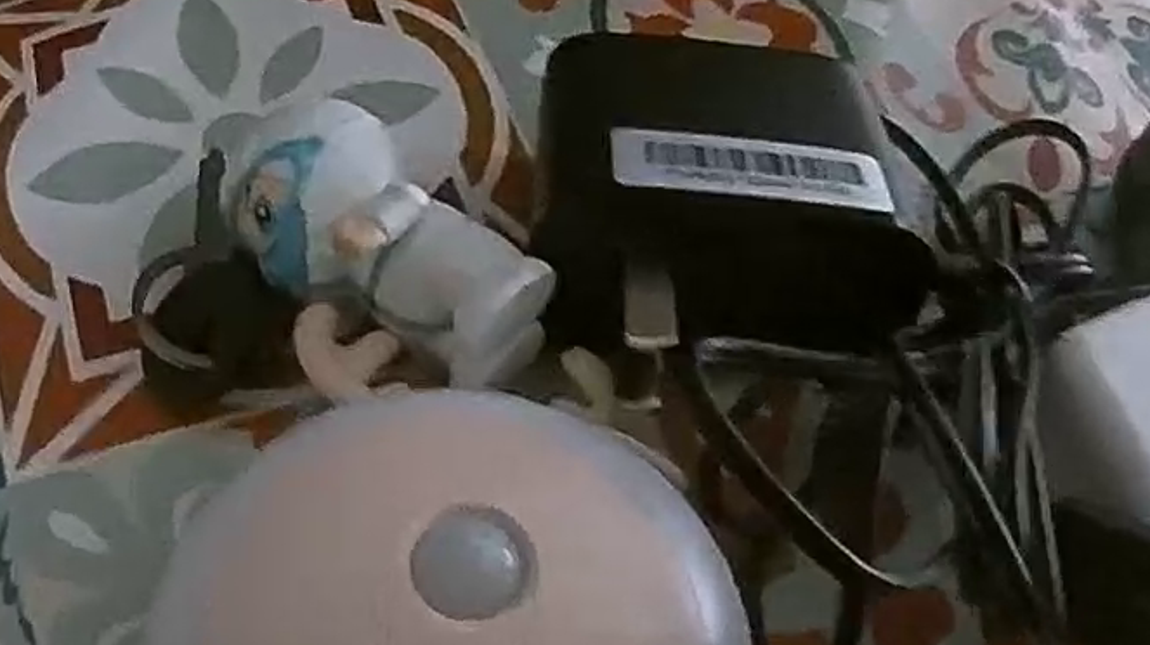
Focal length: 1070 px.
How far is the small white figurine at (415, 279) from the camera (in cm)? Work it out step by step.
Physical size ≈ 4.9 cm
Edges: (251, 137), (519, 370)
Size in the image = √((519 - 251)² + (370 - 137)²) = 355 px
Distance from the camera = focal length · physical size / size in the image = 1070 · 4.9 / 355 = 14.8 cm
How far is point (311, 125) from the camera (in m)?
0.142
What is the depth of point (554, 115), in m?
0.143
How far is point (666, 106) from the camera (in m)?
0.140
